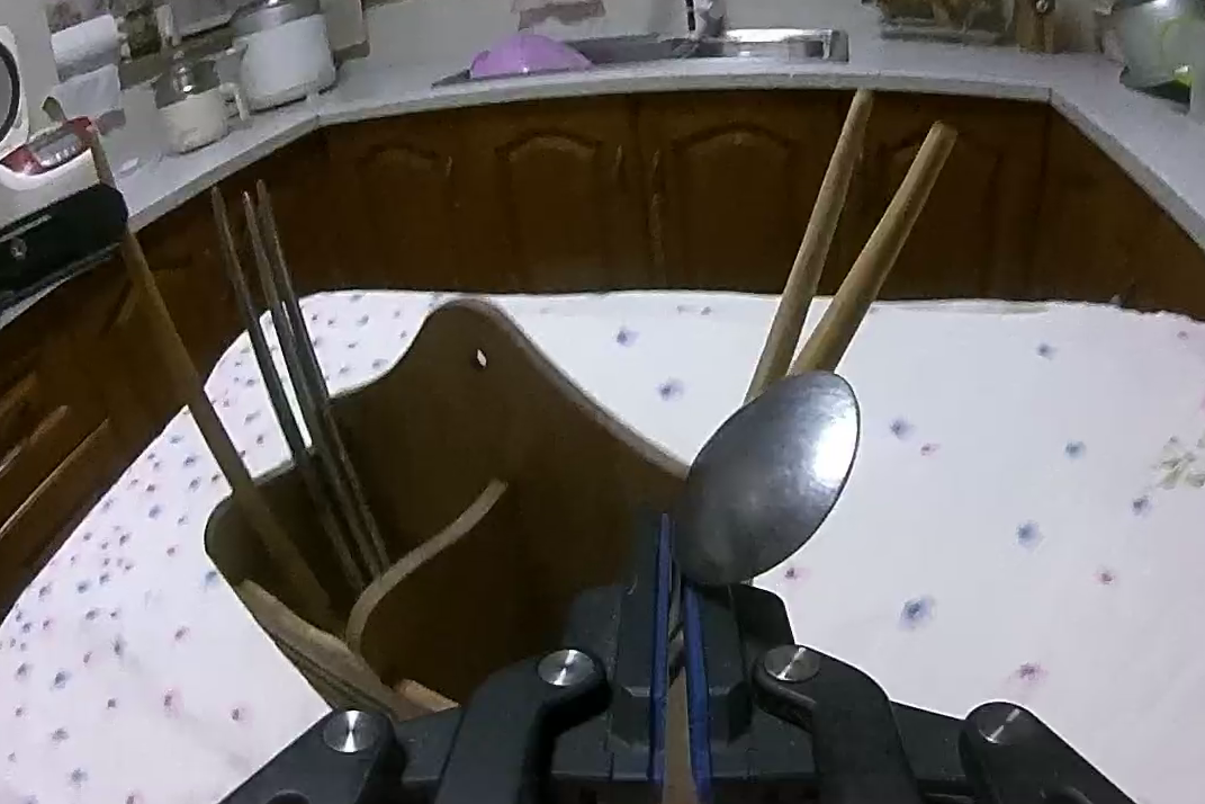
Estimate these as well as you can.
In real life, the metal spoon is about 3.7cm long.
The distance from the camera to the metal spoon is 9.6cm.
